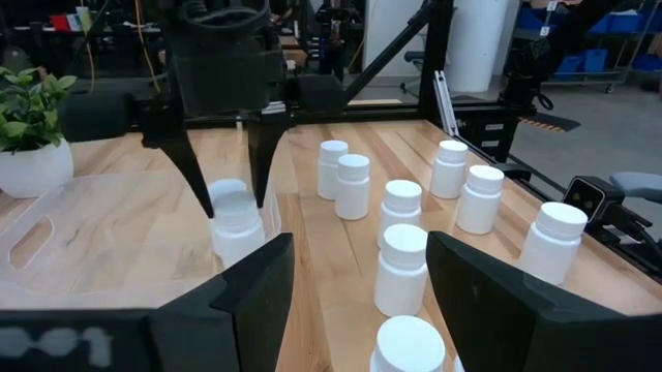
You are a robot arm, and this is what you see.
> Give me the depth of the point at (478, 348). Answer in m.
0.075 meters.
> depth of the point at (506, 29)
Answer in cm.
425.2 centimeters.
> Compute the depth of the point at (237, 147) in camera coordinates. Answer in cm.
60.0 centimeters.
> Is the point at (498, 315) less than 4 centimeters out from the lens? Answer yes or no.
No.
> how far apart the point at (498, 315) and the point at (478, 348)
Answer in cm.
1.3 centimeters.
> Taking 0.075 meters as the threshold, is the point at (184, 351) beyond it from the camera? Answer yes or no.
No.
